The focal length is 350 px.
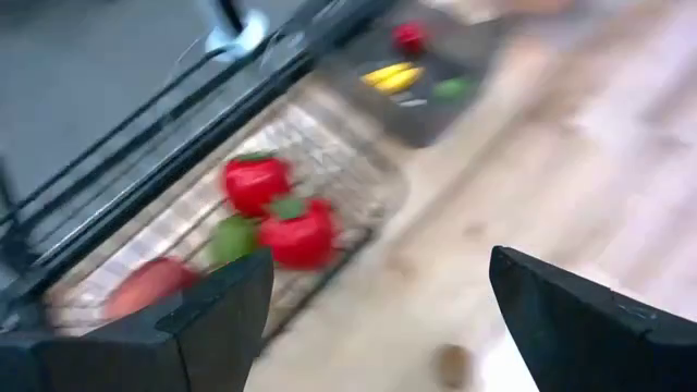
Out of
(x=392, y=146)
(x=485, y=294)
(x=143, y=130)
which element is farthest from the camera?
(x=143, y=130)

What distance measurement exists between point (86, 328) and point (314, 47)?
0.37 m

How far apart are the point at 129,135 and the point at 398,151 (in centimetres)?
163.7

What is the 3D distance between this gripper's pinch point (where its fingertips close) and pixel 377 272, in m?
0.23

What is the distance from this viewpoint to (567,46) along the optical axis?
0.40 meters

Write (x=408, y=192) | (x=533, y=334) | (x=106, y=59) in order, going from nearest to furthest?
(x=533, y=334) → (x=408, y=192) → (x=106, y=59)

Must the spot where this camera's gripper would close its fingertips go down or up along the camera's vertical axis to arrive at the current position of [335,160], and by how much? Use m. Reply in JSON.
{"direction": "up", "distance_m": 0.061}

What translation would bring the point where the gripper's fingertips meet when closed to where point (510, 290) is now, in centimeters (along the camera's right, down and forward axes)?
(3.3, 0.6, -1.4)

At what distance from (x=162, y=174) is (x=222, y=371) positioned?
0.38 meters

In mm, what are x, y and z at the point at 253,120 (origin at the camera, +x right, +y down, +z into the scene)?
(-119, -96, 427)

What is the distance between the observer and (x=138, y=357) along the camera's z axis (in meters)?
0.05

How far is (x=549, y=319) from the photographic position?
79mm

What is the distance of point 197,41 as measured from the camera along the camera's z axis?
179.5 cm

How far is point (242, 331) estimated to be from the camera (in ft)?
0.27

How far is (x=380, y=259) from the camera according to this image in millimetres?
333

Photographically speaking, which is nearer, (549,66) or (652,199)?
(652,199)

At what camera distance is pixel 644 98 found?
0.35 metres

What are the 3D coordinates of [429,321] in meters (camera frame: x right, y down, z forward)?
(0.067, 0.106, 0.304)

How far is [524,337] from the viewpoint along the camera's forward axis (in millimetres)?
89

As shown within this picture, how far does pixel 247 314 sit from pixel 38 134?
7.339ft

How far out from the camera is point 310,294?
32.9 centimetres

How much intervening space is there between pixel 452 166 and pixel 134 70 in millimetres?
1977

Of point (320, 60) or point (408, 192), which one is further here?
point (320, 60)

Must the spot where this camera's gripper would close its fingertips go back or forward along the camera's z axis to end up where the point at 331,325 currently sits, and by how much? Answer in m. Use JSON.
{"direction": "forward", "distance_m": 0.206}

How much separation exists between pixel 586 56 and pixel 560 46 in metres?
0.03

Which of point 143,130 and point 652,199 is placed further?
point 143,130

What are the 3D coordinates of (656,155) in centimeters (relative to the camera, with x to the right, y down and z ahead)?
(28.7, -4.2, 32.9)
